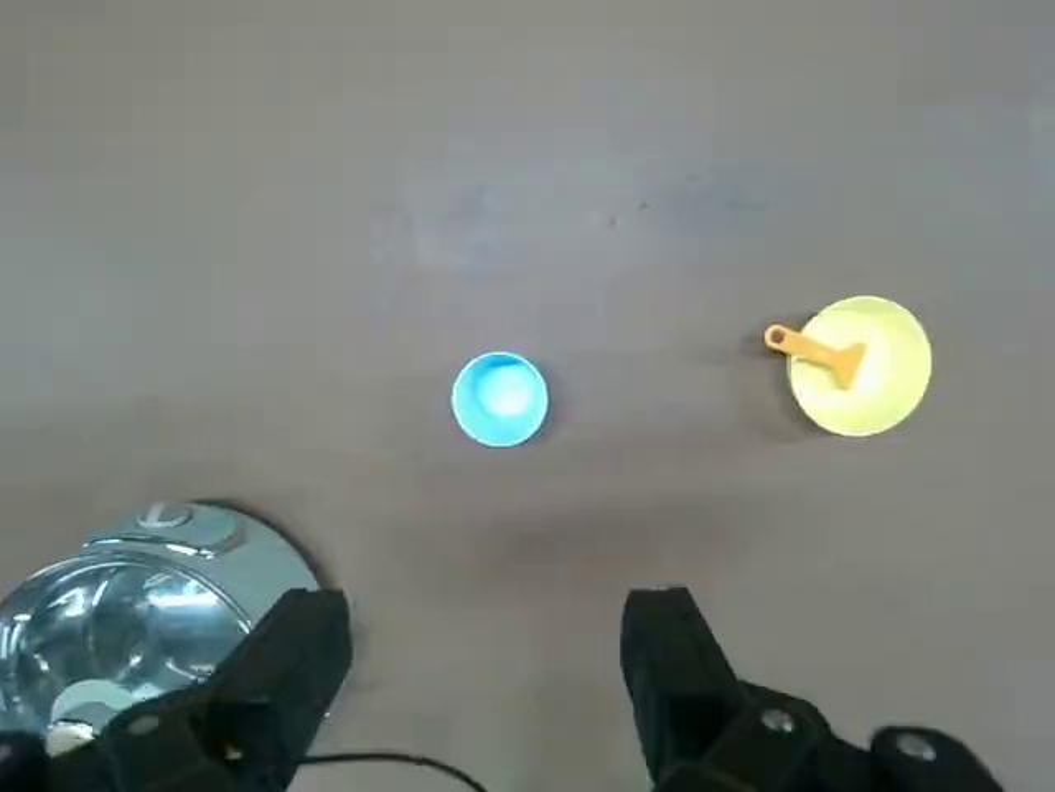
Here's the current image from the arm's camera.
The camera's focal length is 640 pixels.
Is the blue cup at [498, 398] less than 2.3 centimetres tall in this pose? nope
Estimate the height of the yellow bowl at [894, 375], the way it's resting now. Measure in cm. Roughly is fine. 4
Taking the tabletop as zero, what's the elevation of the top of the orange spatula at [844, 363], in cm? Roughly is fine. 5
